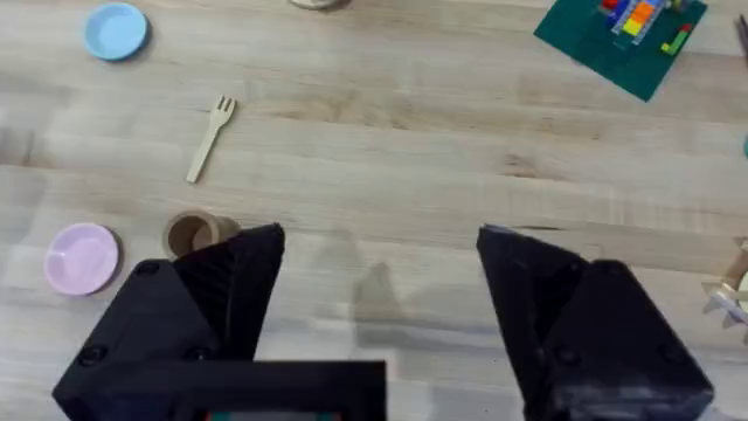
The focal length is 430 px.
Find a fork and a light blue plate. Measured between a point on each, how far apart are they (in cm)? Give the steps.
Fork: at (222, 111), depth ≈ 51.4 cm
Light blue plate: at (115, 35), depth ≈ 53.5 cm
Offset in the image plane ≈ 17.5 cm
Depth offset = 53.5 - 51.4 = 2.1 cm
Straight-line distance = sqrt(offset in the image plane^2 + depth offset^2) = sqrt(17.5^2 + 2.1^2) = 17.6 cm
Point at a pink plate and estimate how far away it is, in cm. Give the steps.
Position in the image: (82, 259)
Opposite edges: (46, 259), (117, 259)
Span in the image = 117 - 46 = 71 px
Actual span ≈ 8.0 cm
Depth = focal length * actual span / span in the image = 430 * 8.0 / 71 = 48.5 cm
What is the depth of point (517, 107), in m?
0.512
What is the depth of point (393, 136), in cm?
50.6
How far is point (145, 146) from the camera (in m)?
0.507
